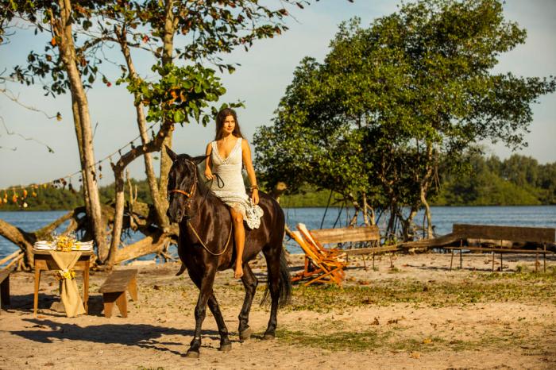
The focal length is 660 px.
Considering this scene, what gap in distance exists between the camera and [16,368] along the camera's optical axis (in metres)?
7.10

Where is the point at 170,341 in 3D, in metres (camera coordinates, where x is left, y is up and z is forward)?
(1.42, -2.07, 8.73)

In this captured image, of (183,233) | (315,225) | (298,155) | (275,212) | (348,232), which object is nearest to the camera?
(183,233)

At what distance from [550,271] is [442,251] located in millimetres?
9522

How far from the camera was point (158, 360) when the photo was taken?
750 cm

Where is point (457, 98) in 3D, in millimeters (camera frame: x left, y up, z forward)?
(-6358, 3087, 23438)

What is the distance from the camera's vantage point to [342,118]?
24516 millimetres

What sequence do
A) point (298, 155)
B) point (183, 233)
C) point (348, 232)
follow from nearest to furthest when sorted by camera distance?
point (183, 233), point (348, 232), point (298, 155)

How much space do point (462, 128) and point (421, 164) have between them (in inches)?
82.7

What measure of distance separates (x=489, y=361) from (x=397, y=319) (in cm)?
293

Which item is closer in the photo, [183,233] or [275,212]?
[183,233]

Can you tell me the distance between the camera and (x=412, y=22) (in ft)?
84.4

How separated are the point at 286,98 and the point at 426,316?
15593 millimetres

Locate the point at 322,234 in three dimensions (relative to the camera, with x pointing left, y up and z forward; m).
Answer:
(-1.05, -1.18, 15.68)

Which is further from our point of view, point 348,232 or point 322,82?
point 322,82

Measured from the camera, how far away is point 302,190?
2562 centimetres

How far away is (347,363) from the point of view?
7160 mm

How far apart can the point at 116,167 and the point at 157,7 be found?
4726 mm

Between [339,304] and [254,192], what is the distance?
12.9 ft

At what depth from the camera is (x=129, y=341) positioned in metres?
8.77

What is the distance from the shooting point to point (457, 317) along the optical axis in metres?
9.94

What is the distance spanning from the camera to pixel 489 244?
19.6 metres

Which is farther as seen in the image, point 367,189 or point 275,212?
point 367,189
